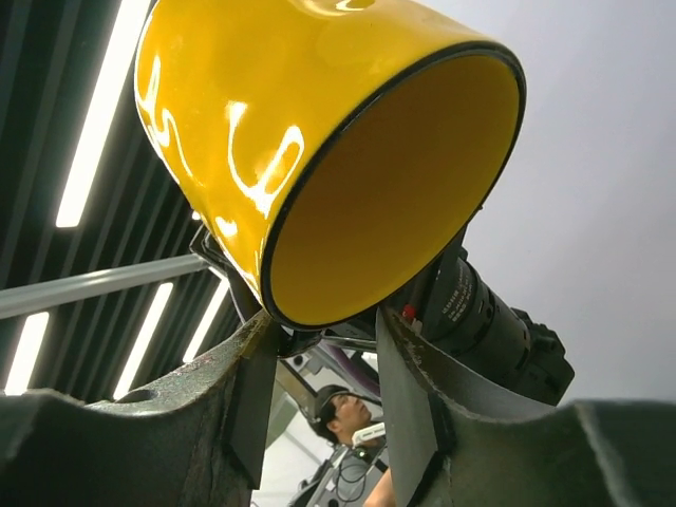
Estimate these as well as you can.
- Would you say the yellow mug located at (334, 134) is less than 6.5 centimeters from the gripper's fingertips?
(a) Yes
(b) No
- b
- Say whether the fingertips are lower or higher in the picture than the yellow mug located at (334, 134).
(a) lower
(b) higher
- a
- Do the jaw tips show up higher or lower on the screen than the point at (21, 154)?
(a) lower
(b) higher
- a
